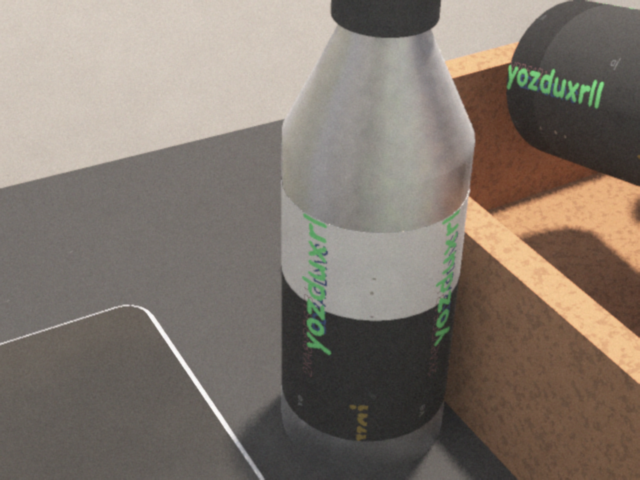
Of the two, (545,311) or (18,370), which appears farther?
(18,370)

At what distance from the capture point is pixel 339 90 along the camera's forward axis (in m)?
0.310

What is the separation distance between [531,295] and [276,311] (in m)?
0.133

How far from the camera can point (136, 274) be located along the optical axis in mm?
463

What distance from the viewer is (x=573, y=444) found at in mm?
343

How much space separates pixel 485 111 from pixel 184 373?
6.51 inches

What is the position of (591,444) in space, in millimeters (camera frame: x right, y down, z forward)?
(80, 60, 335)

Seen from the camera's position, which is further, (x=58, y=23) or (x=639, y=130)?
(x=58, y=23)

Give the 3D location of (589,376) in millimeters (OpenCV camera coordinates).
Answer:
(77, 39, 326)

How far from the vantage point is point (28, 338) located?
41.7 centimetres

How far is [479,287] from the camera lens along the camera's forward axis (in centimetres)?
36.5

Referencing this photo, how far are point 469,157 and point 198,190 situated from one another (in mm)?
212

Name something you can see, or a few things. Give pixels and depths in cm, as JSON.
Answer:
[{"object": "bottle", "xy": [372, 238], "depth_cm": 32.2}]

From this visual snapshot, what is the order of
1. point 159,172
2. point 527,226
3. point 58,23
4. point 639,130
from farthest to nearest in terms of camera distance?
point 58,23
point 159,172
point 527,226
point 639,130

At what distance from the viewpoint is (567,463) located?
34.9 cm

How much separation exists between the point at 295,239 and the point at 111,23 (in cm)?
60.6

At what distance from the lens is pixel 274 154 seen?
53.9cm

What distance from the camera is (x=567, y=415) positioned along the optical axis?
342 mm
